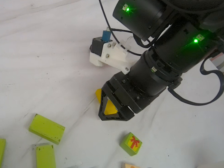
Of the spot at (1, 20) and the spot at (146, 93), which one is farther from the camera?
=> The more distant is the spot at (1, 20).
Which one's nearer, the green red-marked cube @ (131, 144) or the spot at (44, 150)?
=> The spot at (44, 150), it seems.
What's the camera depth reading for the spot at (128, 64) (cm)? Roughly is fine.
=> About 30 cm.
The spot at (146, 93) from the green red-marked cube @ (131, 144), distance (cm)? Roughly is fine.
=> Best guess: 10 cm.
